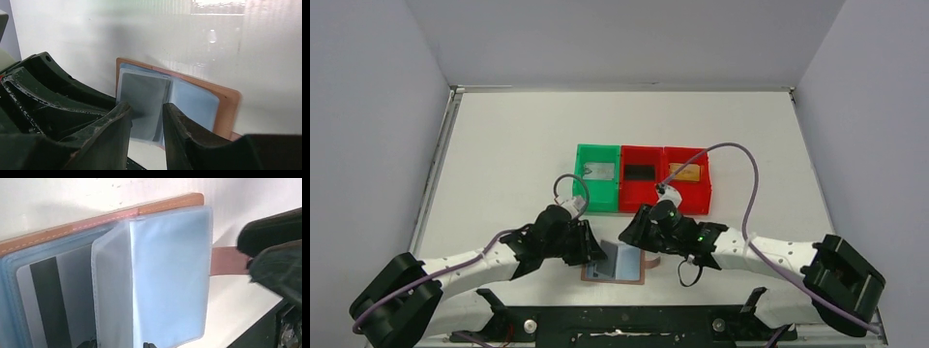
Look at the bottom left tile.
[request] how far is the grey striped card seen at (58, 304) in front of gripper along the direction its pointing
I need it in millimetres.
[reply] About 12 millimetres.
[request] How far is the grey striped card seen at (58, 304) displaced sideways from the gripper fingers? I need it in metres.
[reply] Something like 0.029 metres to the left.
